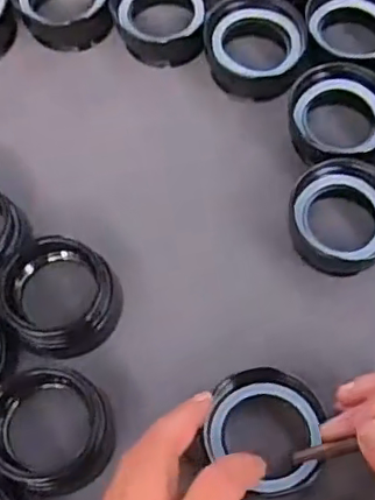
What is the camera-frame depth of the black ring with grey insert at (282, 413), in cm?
35.4
